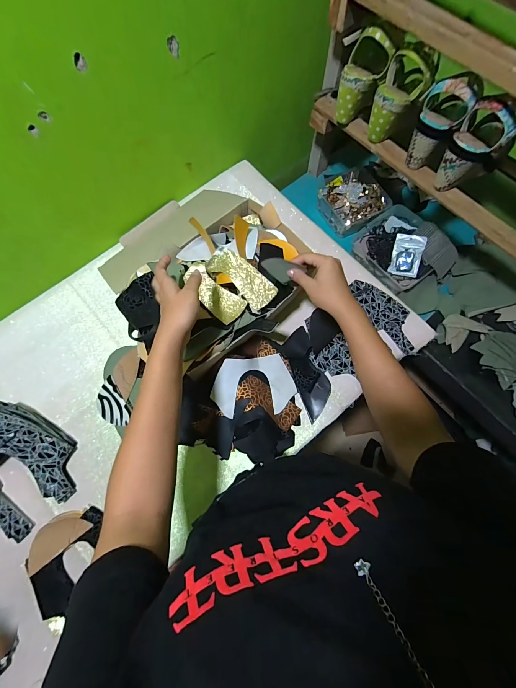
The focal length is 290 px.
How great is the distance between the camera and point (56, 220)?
55.2 cm

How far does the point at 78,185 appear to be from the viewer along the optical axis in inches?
20.65

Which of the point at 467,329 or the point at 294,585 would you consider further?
the point at 467,329

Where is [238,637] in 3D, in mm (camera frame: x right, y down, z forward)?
(-11, 157, 157)

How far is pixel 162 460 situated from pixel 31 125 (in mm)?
500

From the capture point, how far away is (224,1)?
456mm

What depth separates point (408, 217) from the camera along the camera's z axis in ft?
2.560

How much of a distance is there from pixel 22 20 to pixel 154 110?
0.650 ft

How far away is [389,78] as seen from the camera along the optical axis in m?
0.542

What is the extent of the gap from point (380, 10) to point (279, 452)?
0.740m

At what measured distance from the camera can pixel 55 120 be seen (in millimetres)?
430

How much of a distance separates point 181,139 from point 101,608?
2.336ft

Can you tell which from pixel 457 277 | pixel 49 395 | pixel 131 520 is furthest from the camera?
pixel 457 277

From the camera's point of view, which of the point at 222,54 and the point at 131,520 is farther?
the point at 222,54

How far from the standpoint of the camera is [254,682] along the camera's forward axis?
14.0cm

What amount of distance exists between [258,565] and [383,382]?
10.82 inches

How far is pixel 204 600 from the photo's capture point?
17.7 cm

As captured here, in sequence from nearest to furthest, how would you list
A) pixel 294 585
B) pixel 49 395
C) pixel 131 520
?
pixel 294 585 → pixel 131 520 → pixel 49 395

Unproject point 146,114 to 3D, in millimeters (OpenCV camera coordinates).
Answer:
(-194, -399, 508)

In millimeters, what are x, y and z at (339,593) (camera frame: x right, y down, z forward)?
(47, 144, 169)

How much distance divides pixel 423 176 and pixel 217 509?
2.251 ft

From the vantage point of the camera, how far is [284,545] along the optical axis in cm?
20.8

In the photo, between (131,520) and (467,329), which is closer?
(131,520)
